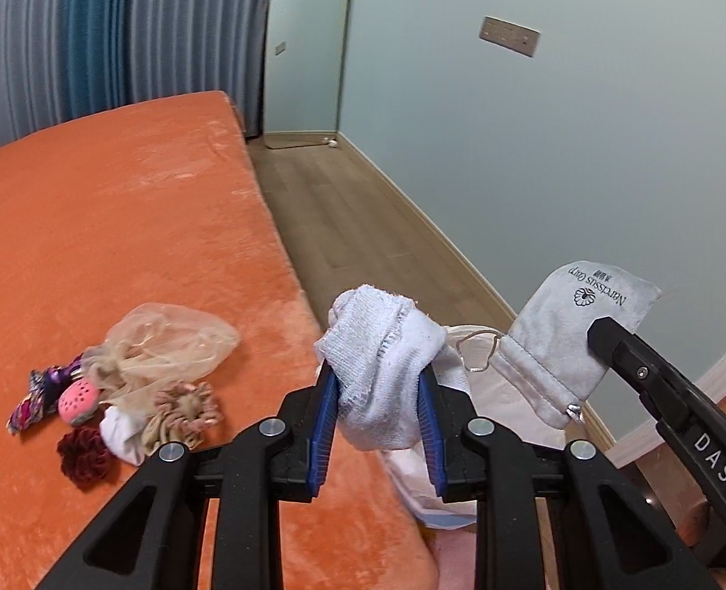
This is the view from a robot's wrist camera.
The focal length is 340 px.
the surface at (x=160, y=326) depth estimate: 38.6cm
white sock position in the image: (x=380, y=357)
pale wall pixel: (x=569, y=147)
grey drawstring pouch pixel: (x=563, y=335)
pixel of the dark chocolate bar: not visible
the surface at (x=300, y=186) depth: 163.2cm
